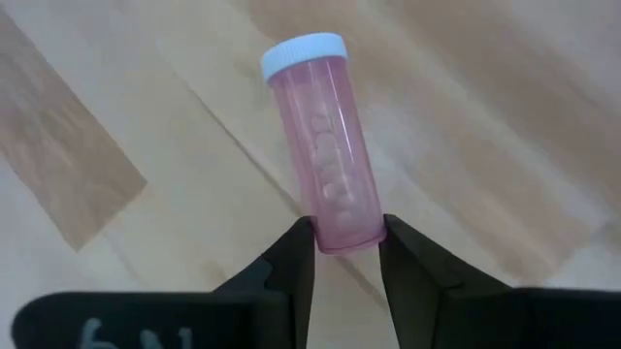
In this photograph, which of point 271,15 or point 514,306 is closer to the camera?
point 514,306

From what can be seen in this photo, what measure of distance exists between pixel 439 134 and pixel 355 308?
0.082 m

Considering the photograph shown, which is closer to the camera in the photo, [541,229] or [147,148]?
[541,229]

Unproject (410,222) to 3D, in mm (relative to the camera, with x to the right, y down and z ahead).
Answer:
(39, 19, 133)

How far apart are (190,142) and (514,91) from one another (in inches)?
5.74

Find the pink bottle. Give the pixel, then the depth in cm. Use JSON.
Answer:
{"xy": [326, 145], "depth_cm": 9.5}

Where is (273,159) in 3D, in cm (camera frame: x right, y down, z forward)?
(-2.0, -0.8, 14.2)

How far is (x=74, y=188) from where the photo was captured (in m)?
0.150

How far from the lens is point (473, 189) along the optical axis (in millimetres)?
132

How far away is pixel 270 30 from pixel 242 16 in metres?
0.016

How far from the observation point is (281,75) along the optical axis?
95 mm

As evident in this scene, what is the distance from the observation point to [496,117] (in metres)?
0.134

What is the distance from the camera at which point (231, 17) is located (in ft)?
0.497

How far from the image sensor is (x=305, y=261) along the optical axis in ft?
0.282

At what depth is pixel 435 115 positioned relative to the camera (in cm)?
13.7

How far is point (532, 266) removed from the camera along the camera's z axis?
0.416 ft

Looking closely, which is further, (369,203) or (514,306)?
(369,203)

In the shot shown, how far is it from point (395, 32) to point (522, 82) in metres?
0.059
